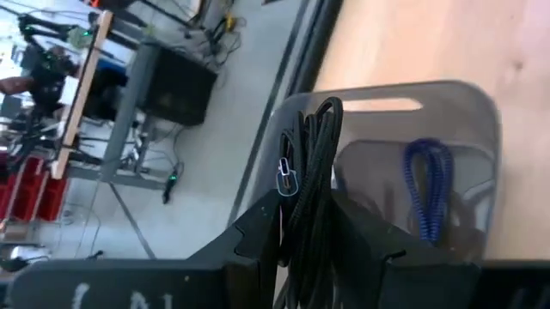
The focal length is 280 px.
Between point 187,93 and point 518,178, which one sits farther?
point 187,93

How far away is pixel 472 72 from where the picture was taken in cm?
19.4

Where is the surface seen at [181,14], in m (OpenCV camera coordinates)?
(-0.761, -1.139, 2.205)

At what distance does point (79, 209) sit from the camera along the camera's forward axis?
3596 millimetres

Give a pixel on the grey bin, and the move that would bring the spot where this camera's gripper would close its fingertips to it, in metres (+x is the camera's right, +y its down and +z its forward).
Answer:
(481, 120), offset (0.125, -0.043, 0.073)

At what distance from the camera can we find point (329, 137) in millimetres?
100

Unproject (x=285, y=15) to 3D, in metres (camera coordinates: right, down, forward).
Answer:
(0.053, -0.887, 1.743)

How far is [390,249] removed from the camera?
2.41 inches

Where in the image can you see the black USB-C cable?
[311, 184]

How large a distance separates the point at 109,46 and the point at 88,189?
2577 millimetres

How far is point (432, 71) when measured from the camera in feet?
0.703

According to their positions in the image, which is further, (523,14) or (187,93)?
(187,93)

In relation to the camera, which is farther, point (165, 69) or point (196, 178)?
point (196, 178)

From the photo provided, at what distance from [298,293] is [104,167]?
2011mm

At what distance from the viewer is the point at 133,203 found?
2.788 meters

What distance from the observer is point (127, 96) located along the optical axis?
1677 mm

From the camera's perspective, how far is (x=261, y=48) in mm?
1832

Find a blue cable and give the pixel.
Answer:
(428, 180)

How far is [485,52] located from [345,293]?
0.199 meters

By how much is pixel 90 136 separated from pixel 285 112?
78.42 inches
